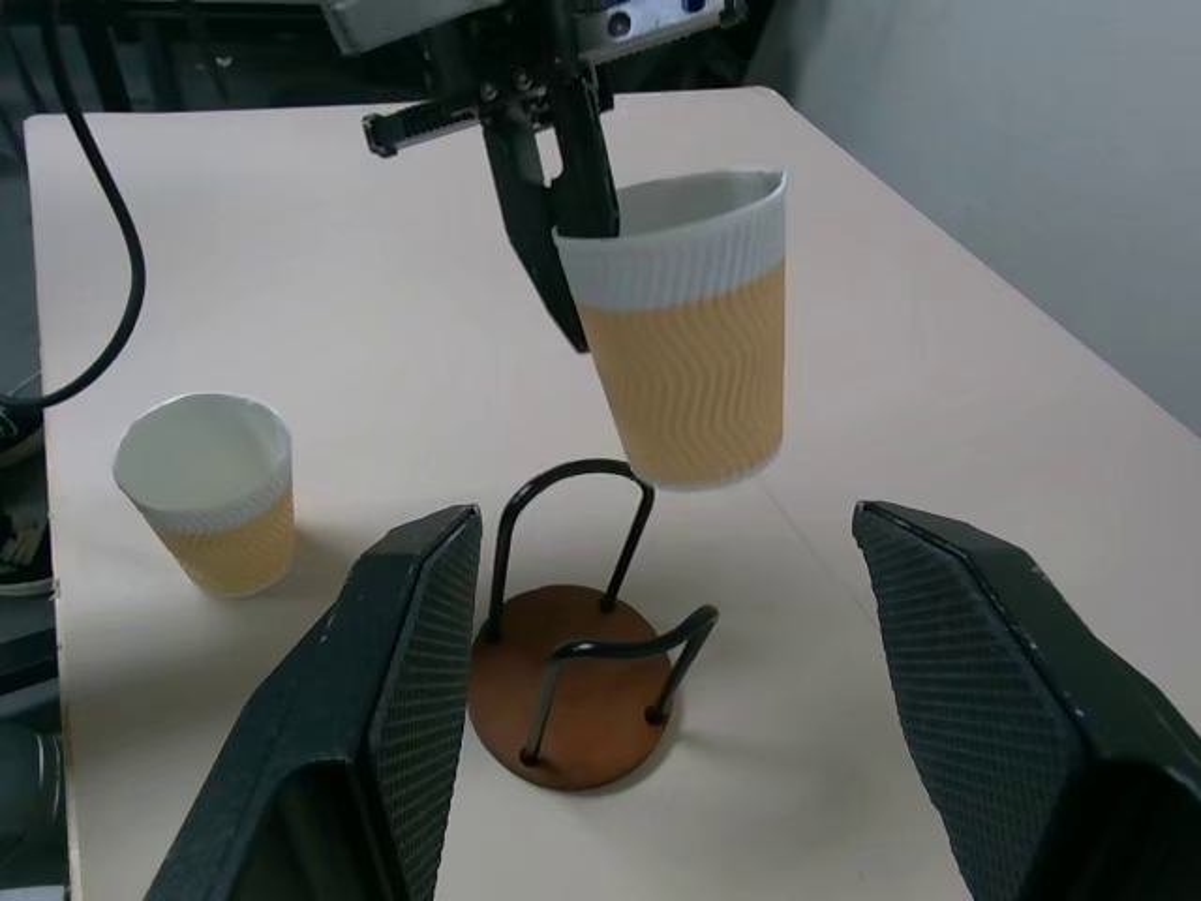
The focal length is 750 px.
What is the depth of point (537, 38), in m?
0.192
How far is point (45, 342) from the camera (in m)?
0.462
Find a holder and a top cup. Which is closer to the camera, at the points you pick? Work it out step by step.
Holder: at (610, 699), depth ≈ 36.6 cm
Top cup: at (682, 295), depth ≈ 20.6 cm
Depths: 20.6 < 36.6
Closer to the camera: top cup
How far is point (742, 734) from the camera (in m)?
0.371
